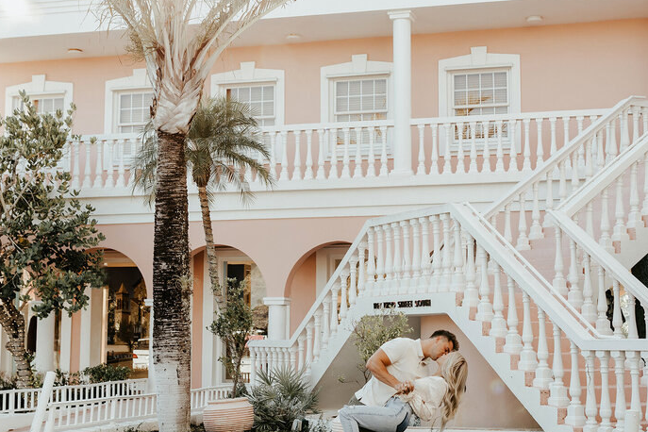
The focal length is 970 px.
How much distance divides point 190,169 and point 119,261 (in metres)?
5.35

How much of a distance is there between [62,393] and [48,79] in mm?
9630

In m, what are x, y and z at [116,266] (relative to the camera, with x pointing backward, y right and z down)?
(-19.40, -4.07, 0.99)

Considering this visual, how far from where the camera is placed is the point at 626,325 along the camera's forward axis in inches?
337

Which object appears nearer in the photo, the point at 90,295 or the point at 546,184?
the point at 546,184

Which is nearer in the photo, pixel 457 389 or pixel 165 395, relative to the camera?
pixel 457 389

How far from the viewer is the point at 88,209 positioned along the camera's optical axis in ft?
51.9

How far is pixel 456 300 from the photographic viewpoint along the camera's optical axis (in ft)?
33.6

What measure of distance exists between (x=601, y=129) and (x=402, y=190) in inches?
138

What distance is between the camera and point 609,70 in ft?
54.4

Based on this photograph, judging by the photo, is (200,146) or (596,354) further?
(200,146)

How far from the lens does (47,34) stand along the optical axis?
17688 millimetres

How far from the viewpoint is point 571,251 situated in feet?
31.4

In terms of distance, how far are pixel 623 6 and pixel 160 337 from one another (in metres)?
9.57

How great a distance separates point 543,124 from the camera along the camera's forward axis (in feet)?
51.8

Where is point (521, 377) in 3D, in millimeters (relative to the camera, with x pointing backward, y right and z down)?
(-9177, 1884, 1547)

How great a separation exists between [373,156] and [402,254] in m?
3.94

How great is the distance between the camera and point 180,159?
1162 cm

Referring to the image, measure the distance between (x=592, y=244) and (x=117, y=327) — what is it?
479 inches

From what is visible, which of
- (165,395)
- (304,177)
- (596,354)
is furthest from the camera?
(304,177)

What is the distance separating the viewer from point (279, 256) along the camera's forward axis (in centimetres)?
1597

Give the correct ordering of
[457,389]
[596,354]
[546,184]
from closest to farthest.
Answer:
1. [457,389]
2. [596,354]
3. [546,184]

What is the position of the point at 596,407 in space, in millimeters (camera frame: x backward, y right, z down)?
(-8500, 2424, 1701)
